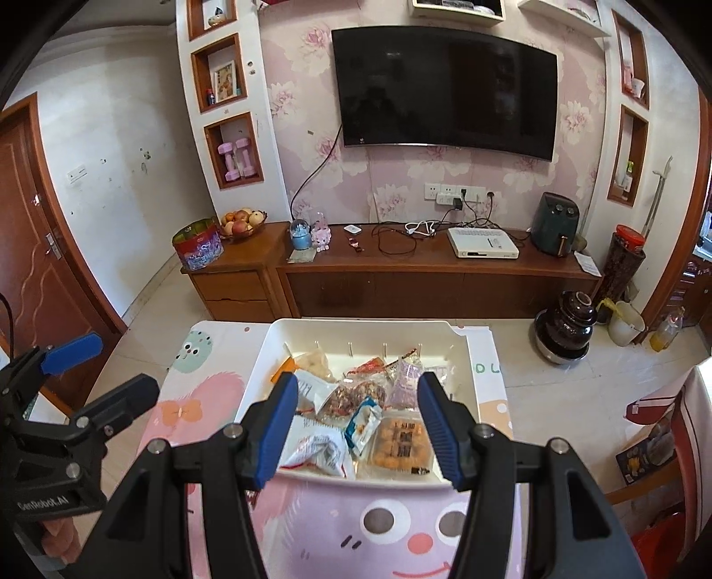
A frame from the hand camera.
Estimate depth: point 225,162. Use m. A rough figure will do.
The camera is separated from point 225,162 by 1.2 meters.
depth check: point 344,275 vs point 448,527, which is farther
Of point 344,275 and point 448,527, the one farther from the camera is point 344,275.
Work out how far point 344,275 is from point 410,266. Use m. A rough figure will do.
The Euclidean distance from point 344,275 to point 410,266 measures 0.3 meters.
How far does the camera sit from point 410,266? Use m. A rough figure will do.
In this image, the depth of point 410,266 is roughly 1.2 meters.
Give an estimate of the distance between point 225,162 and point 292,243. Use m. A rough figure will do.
Taking depth into account, point 225,162 and point 292,243 are 0.6 meters apart.
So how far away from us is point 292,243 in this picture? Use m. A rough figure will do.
The distance between the camera and point 292,243 comes out to 1.4 meters.
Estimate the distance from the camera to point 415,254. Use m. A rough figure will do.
Point 415,254 sits 1.2 meters from the camera.
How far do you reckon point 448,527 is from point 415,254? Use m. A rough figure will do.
In the real scene, point 448,527 and point 415,254 are separated by 1.1 meters, point to point.
